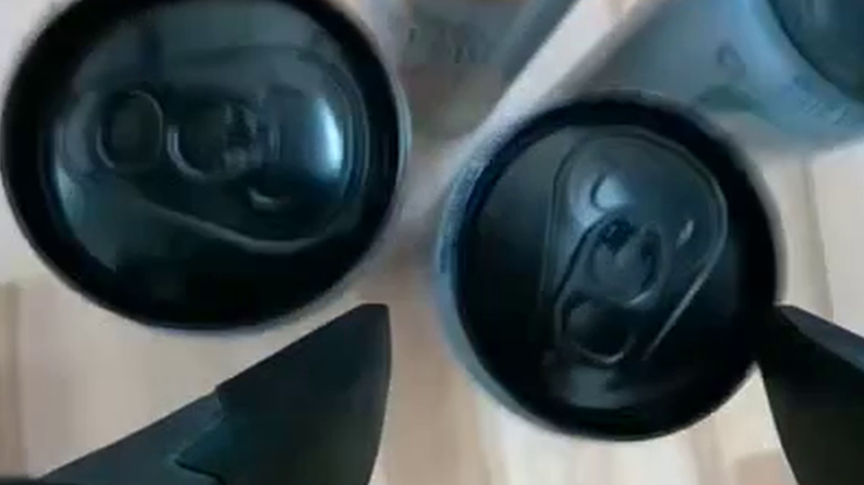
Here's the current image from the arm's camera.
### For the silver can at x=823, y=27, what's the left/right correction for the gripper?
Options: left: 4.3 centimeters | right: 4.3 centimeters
right: 4.3 centimeters

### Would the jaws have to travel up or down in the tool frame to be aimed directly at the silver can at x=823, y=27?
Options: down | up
up

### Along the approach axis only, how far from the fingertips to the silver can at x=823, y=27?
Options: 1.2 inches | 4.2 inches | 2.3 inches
1.2 inches

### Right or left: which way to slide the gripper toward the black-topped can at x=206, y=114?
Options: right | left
left

